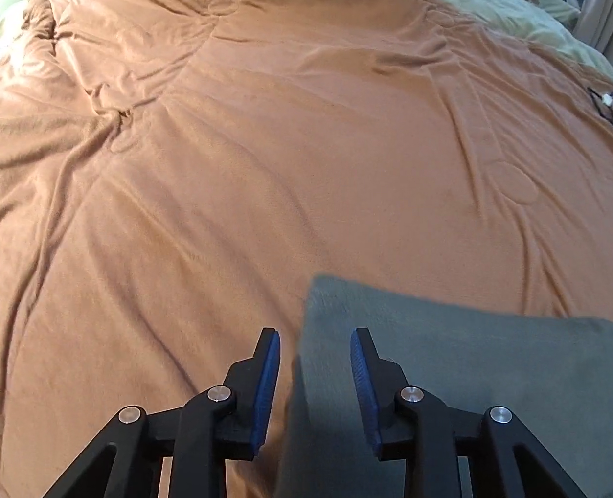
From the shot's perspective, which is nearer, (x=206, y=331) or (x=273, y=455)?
(x=273, y=455)

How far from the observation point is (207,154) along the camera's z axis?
0.225 m

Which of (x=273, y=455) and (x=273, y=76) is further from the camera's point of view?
(x=273, y=76)

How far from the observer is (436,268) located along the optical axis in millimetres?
176

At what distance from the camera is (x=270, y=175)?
213 millimetres

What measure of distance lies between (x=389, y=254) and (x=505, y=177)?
14.5 centimetres

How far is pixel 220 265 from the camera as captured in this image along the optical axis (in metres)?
0.174

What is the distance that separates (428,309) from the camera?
6.28 inches

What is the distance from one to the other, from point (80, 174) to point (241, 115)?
16.6 cm

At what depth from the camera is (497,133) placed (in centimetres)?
25.0

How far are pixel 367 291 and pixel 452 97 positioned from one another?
25.5 cm

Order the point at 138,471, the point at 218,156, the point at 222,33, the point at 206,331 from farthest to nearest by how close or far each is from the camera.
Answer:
1. the point at 222,33
2. the point at 218,156
3. the point at 206,331
4. the point at 138,471

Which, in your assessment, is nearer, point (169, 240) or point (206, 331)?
point (206, 331)

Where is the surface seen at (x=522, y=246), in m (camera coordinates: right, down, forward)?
(0.161, -0.003, 0.184)

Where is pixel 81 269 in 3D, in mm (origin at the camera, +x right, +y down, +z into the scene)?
(-160, 13, 170)

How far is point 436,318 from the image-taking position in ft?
0.505

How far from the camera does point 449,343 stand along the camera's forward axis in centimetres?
14.0

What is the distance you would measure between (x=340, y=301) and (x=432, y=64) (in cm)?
33.5

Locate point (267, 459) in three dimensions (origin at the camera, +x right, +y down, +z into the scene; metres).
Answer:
(-0.019, 0.100, 0.118)

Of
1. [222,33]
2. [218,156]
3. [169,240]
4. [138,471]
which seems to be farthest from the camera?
[222,33]

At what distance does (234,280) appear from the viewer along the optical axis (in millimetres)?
170

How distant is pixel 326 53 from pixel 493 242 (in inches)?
11.34

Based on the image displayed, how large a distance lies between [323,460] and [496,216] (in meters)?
0.202
